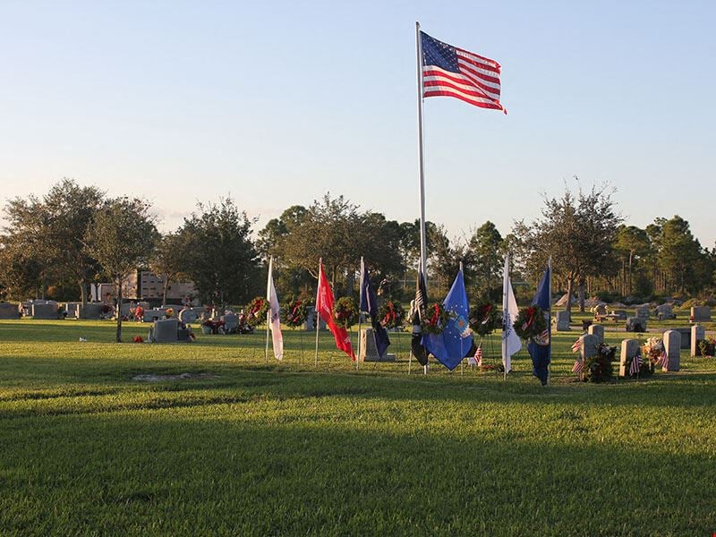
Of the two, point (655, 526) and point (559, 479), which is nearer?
point (655, 526)

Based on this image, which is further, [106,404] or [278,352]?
[278,352]

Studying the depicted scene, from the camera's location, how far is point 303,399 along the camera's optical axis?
12.7 meters

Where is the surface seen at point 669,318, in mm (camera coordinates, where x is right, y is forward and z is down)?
(18925, 49125, 3014)

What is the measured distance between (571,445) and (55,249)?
171 feet

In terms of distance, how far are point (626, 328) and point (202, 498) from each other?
33.1 metres

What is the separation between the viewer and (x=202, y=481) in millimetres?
7141

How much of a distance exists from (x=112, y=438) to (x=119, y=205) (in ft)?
116

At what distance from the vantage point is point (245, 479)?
723cm

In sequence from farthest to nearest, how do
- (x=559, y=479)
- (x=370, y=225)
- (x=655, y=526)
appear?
(x=370, y=225), (x=559, y=479), (x=655, y=526)

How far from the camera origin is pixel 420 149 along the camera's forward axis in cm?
1886

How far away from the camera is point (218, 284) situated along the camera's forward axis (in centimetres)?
5372

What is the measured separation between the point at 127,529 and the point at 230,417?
4943 mm

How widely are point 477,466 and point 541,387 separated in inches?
300

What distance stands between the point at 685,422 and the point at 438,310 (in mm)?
6893

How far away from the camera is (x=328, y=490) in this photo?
691cm

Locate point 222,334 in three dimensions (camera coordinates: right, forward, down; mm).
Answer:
(-5479, 32719, 2658)

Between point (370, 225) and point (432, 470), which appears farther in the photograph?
point (370, 225)

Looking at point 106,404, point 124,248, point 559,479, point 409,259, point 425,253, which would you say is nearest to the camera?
point 559,479

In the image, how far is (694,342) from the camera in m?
22.0

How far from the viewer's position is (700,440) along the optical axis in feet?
30.7

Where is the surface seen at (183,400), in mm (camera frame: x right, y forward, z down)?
(-2671, 12422, 2025)

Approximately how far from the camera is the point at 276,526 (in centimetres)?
593
